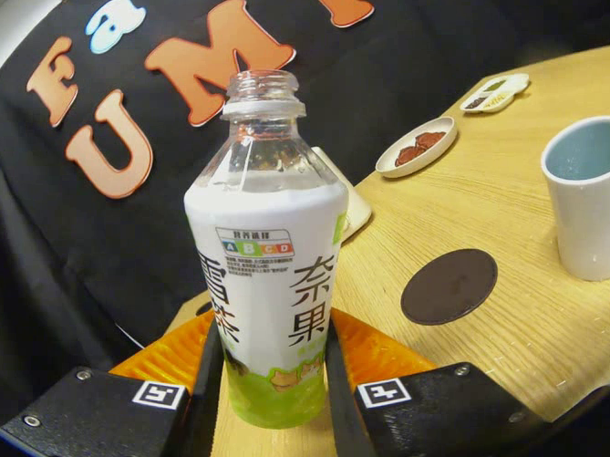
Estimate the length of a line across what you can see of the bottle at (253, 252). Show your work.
Real span ≈ 4.8 cm
Opposite edges: (202, 265), (342, 232)
Apparent span = sqrt((342 - 202)^2 + (265 - 232)^2) = 144 px
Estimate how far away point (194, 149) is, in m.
0.732
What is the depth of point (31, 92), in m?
0.748
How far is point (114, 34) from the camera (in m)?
0.705
